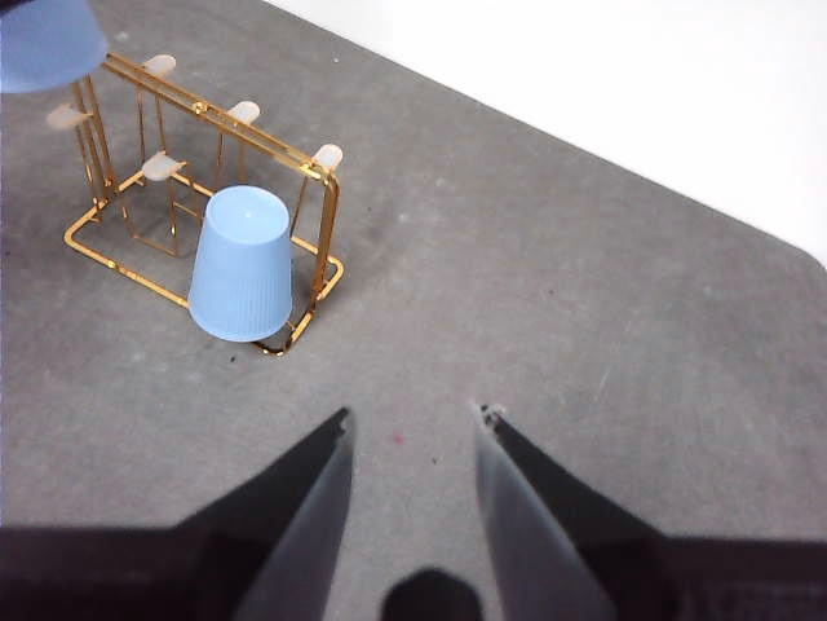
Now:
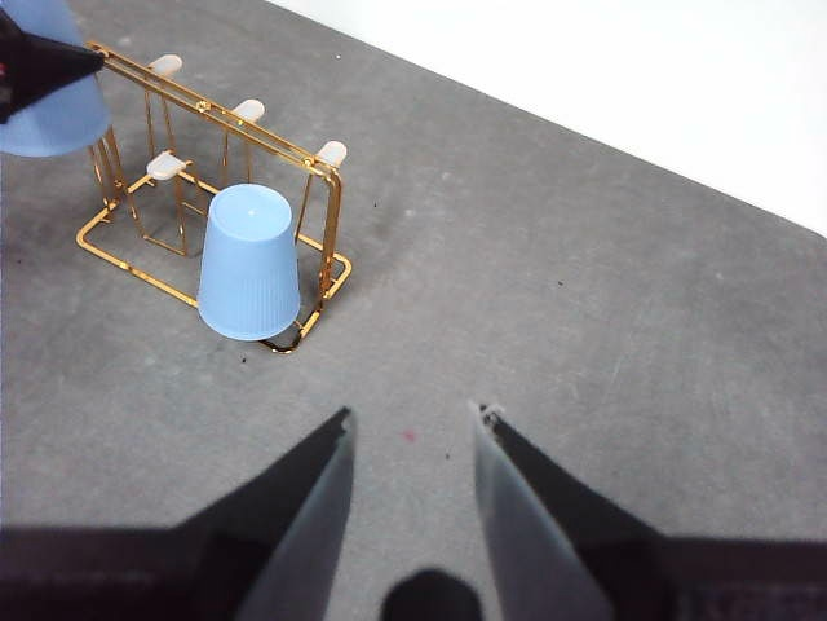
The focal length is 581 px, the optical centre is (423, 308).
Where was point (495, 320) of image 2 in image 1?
[485, 326]
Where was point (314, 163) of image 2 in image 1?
[312, 166]
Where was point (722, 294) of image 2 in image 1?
[710, 307]
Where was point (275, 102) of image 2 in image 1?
[272, 103]
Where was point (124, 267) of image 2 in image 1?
[112, 266]
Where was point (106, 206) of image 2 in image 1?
[95, 204]
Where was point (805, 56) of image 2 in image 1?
[796, 76]
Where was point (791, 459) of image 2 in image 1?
[773, 473]
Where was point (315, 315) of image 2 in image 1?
[308, 316]
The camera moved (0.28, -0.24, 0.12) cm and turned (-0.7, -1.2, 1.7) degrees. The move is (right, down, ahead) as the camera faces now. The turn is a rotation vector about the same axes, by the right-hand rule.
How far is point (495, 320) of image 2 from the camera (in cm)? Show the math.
Same point in image 1: (485, 326)
Lens distortion: small
With the camera's turn undone = (485, 326) rotated by (0.7, 1.2, -1.7) degrees = (498, 317)
Parallax in x = 498 − 495 = 3 px, too small to triangulate
Estimated depth ≈ 59.7 cm
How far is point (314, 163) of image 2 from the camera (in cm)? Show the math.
Same point in image 1: (312, 166)
Lens distortion: small
With the camera's turn undone = (312, 166) rotated by (0.7, 1.2, -1.7) degrees = (320, 162)
Parallax in x = 320 − 314 = 6 px, too small to triangulate
Estimated depth ≈ 41.8 cm
